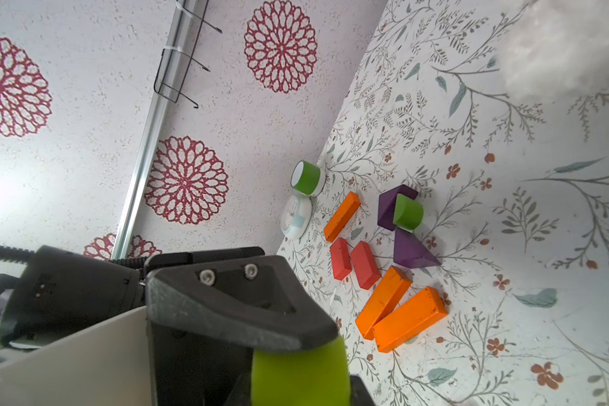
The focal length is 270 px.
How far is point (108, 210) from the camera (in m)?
0.666
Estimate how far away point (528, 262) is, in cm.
22.1
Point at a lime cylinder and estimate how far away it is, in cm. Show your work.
Position in the image: (299, 403)
Edge pixels: (251, 396), (350, 391)
Size in the image = √((350 - 251)² + (396 - 391)²) = 99 px
Physical size ≈ 3.0 cm
Distance = focal length × physical size / size in the image = 270 × 3.0 / 99 = 8.2 cm
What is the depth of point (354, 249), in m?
0.412
